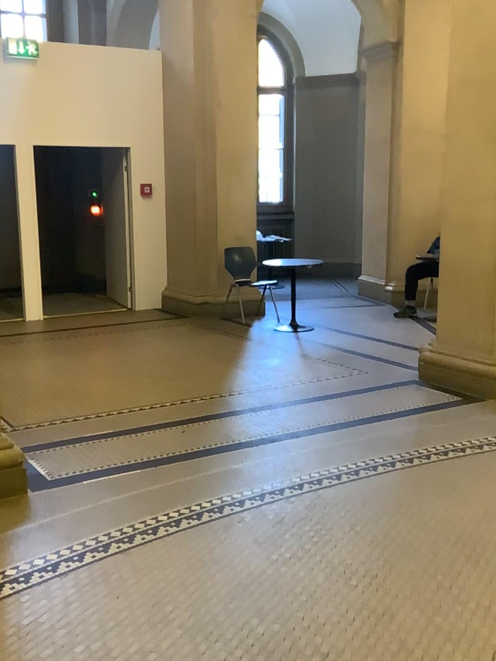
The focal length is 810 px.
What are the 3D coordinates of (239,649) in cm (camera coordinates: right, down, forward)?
(-3, 105, 266)

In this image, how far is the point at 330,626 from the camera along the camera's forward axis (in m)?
2.79

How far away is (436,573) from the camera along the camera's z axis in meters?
3.16

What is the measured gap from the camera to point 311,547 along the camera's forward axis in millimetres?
3400

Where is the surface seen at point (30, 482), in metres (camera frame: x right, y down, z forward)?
(-1.10, 0.78, 4.07)

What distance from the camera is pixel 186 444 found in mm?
4658

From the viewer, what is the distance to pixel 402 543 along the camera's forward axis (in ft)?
11.2

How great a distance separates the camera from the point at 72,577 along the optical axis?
3.12 metres

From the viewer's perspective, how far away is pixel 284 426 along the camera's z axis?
4.97 metres

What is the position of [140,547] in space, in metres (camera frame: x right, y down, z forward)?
(-0.45, 0.92, 3.39)

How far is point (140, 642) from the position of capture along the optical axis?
2692 millimetres

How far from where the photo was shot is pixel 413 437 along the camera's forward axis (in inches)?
187
